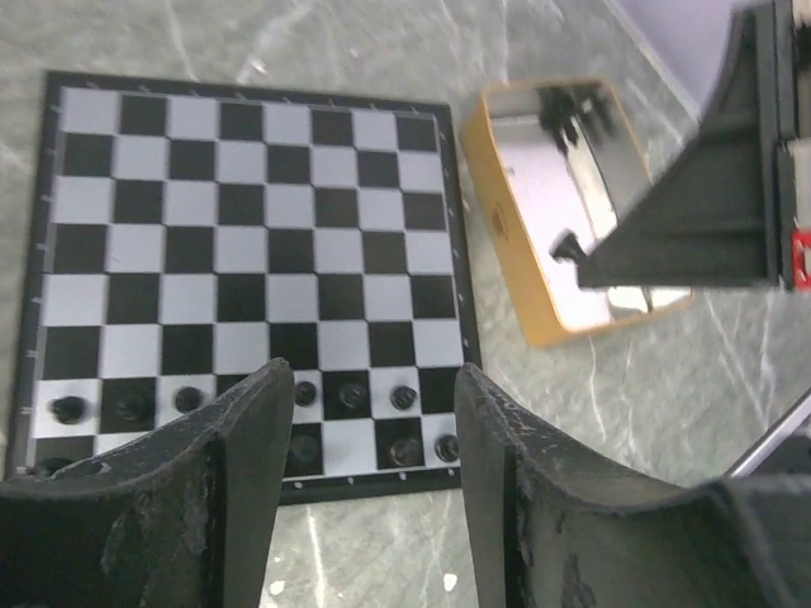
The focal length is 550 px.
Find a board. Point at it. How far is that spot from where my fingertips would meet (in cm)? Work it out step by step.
Where the fingertips would meet: at (372, 371), depth ≈ 14.9 cm
Board: at (240, 229), depth ≈ 35.5 cm
Forward = object depth - fingertip depth = 35.5 - 14.9 = 20.6 cm
Right of the fingertips ≈ -9.5 cm
Down from the fingertips ≈ -6.8 cm
Straight-line distance = √(forward² + right² + down²) = √(20.6² + (-9.5)² + (-6.8)²) = 23.7 cm
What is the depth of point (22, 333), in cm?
30.9
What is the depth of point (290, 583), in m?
0.320
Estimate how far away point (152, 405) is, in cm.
31.3
